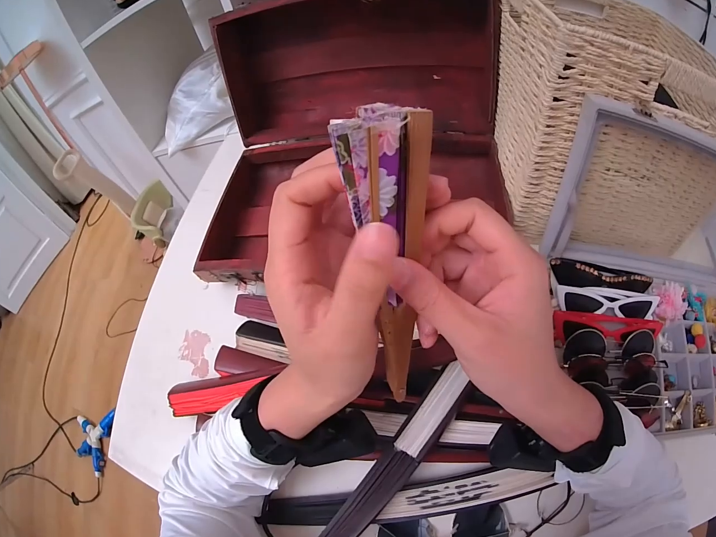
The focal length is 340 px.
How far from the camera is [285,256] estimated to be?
0.143 meters

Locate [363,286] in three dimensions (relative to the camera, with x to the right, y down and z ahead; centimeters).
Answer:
(0.2, 0.7, 12.8)

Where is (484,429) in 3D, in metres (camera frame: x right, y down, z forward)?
(0.117, 0.148, 0.275)

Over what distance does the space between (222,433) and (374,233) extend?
0.611 feet

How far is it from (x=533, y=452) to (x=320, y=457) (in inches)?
6.42

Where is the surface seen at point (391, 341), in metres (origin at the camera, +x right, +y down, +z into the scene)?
(0.020, 0.044, 0.203)

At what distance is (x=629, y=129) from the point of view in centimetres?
21.8

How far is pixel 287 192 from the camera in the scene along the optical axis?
0.459ft

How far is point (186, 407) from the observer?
0.328 metres

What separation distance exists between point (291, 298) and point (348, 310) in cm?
2.9

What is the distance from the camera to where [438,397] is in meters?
0.274

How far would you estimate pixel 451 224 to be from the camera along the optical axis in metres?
0.161

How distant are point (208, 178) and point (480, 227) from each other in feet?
1.828

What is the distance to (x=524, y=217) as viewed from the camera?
1.179 ft

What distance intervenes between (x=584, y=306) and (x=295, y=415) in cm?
32.8

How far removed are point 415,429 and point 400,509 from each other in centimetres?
8.5

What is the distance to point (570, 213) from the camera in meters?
0.293

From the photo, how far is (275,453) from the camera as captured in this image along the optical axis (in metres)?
0.196
